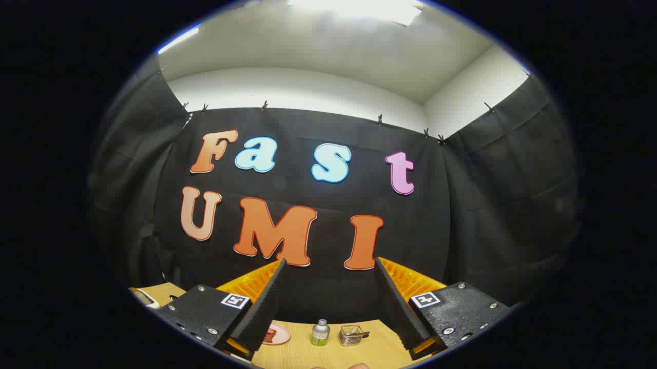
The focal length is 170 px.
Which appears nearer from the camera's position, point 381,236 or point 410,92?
point 381,236

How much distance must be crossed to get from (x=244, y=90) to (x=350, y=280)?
2498 mm

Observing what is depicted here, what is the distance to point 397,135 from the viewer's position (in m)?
1.02

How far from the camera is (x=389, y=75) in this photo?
180.8cm

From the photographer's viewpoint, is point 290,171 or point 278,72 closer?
point 290,171

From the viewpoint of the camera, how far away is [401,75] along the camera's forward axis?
1747 mm

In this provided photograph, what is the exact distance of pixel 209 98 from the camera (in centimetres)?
145.7

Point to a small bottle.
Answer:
(320, 333)

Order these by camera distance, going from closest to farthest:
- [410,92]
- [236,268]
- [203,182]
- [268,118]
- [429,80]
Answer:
[236,268] < [203,182] < [268,118] < [429,80] < [410,92]

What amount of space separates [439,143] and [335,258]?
1.18 m

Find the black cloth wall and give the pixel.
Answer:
(487, 215)

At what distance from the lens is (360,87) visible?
1990mm

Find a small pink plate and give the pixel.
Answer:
[278,335]

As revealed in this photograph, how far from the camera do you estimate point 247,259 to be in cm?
62.5

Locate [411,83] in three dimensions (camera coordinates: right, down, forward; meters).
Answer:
(1.200, -1.889, 1.853)

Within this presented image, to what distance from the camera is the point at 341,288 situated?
0.63m

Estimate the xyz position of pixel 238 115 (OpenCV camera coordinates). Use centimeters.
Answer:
(-66.1, -60.8, 92.1)

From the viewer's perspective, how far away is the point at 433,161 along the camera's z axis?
0.95m

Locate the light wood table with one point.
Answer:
(308,353)

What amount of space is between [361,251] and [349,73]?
2622mm

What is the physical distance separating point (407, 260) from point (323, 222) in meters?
0.47

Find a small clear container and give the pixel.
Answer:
[351,335]
